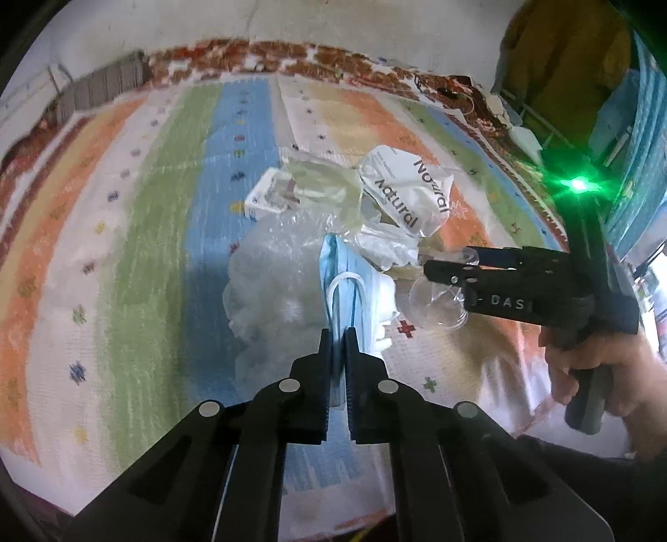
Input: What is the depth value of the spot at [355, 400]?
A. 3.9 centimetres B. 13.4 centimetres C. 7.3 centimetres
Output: C
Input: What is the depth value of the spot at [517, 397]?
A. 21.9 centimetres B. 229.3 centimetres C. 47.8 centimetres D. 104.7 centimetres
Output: A
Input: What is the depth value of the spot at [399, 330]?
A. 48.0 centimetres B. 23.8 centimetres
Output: B
